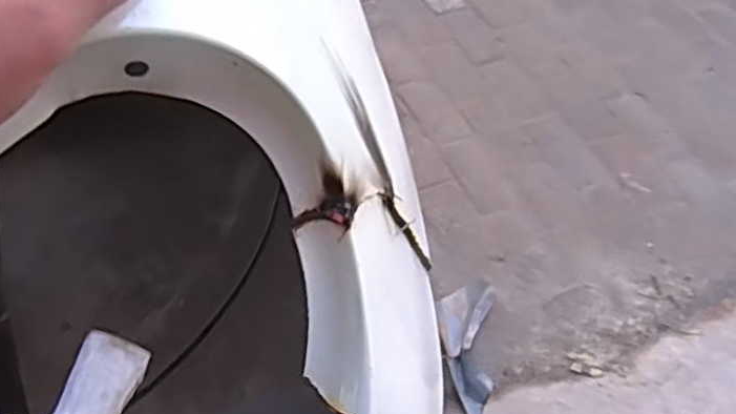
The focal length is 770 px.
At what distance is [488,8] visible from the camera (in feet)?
6.045

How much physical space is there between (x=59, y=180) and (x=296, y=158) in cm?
31.4

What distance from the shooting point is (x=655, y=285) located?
133.5 centimetres

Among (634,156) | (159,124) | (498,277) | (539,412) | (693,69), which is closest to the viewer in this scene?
(159,124)

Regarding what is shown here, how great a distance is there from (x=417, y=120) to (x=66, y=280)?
1.022 metres

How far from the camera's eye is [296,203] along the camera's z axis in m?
0.386

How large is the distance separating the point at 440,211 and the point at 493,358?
30.1 centimetres

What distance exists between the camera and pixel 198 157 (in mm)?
630

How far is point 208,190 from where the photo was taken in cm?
63.3

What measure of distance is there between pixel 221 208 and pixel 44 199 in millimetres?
136

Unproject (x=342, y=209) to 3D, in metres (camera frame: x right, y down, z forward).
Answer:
(-0.013, 0.001, 0.391)

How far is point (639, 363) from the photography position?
123.0 cm

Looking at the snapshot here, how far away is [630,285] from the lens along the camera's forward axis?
132.9cm

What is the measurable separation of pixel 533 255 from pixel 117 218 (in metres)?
0.908

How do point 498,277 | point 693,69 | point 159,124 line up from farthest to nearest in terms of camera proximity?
point 693,69, point 498,277, point 159,124

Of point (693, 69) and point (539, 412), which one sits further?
point (693, 69)

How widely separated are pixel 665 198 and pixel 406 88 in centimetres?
55.6

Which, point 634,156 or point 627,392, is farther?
point 634,156

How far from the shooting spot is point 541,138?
1.553 meters

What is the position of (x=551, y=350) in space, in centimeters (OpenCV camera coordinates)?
(29.9, 23.3, 124.8)

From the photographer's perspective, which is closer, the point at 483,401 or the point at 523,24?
the point at 483,401

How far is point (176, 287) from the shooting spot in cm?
61.7

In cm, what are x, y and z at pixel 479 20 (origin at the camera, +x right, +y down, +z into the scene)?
(26.0, -43.5, 180.9)
